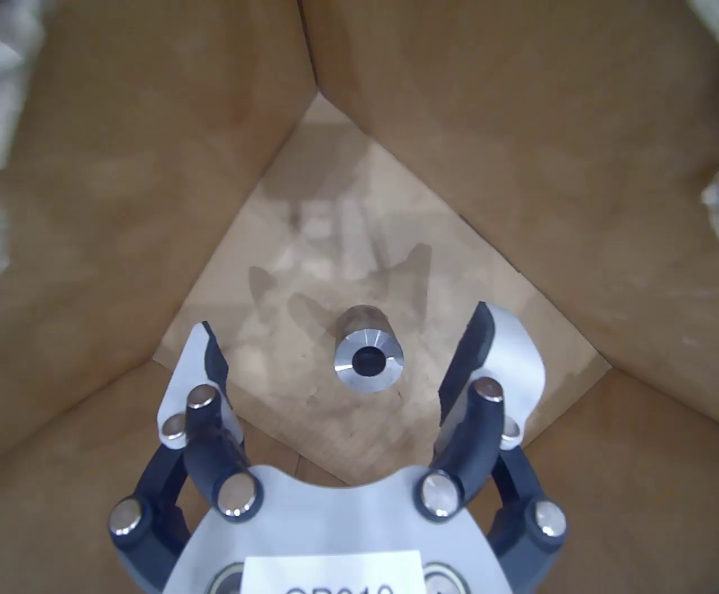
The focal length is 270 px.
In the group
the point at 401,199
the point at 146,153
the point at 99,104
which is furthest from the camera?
the point at 401,199

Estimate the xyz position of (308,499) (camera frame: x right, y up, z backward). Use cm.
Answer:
(-0.9, -4.1, -5.7)

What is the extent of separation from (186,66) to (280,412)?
213 millimetres

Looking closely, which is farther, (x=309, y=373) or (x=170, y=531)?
(x=309, y=373)

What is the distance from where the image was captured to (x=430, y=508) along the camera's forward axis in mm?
53

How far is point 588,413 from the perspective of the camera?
0.648 feet

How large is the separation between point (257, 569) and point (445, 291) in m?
0.173

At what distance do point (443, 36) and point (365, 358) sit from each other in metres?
0.137

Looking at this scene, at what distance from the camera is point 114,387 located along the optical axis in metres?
0.166

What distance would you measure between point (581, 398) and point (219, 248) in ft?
0.984

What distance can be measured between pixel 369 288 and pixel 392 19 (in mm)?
139

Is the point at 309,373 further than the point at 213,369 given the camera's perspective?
Yes

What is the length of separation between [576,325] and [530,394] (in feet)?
0.518

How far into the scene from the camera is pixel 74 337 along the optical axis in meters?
0.112

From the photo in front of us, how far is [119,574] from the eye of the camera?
0.106 meters

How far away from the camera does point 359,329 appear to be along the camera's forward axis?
14.8 cm

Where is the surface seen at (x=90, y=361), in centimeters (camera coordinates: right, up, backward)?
(-13.3, -2.9, -13.3)

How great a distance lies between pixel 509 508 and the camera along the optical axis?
0.238ft

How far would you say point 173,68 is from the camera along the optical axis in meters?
0.073

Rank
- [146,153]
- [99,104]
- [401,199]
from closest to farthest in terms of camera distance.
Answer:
[99,104], [146,153], [401,199]

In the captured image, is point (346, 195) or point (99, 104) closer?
point (99, 104)

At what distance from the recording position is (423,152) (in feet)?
0.441

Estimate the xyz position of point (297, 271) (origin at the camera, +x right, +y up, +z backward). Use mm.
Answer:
(-37, 20, -188)
